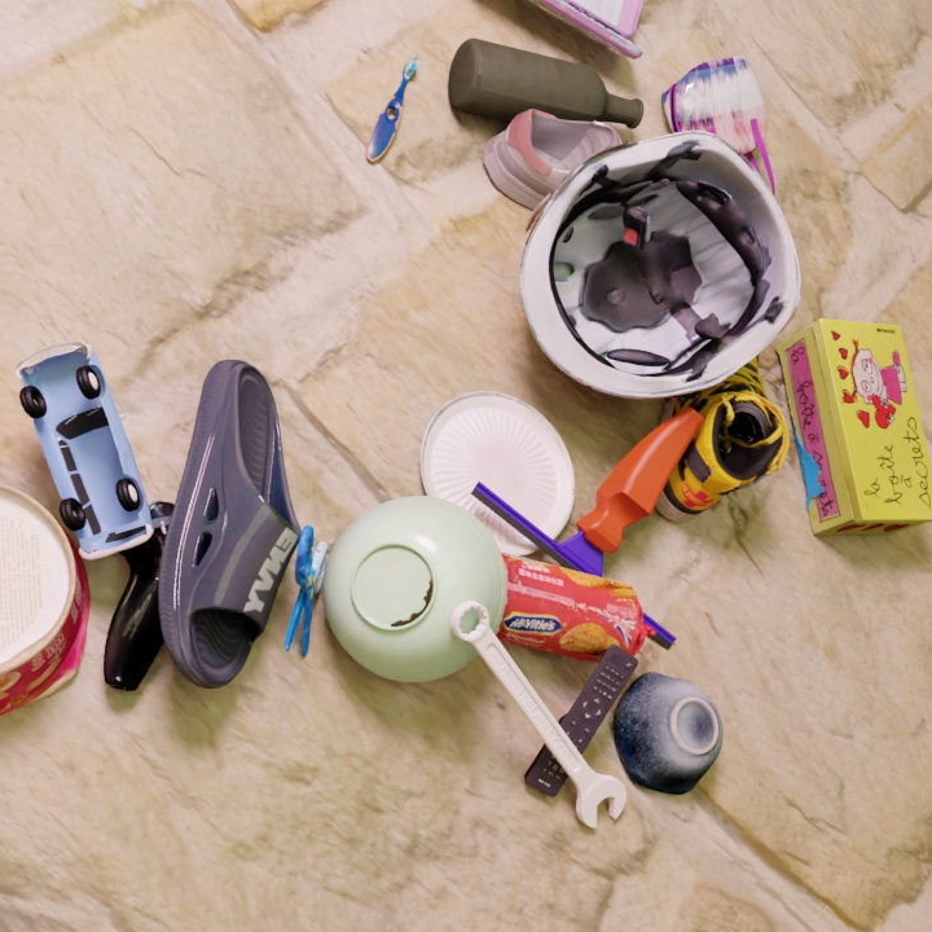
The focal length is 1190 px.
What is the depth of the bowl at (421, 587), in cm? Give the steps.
Edges: (416, 495), (416, 683)
Actual size across the view: about 14.6 cm
Apparent size = 683 - 495 = 188 px
Depth = focal length * actual size / apparent size = 1190 * 14.6 / 188 = 92.4 cm
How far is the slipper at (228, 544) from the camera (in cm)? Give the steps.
Edges: (266, 378), (193, 684)
Actual size across the view: about 23.8 cm
Apparent size = sqrt((266 - 193)^2 + (684 - 378)^2) = 315 px
Depth = focal length * actual size / apparent size = 1190 * 23.8 / 315 = 89.9 cm
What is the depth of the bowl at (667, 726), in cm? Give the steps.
Edges: (667, 675), (667, 793)
Actual size across the view: about 10.5 cm
Apparent size = 793 - 675 = 118 px
Depth = focal length * actual size / apparent size = 1190 * 10.5 / 118 = 105.9 cm
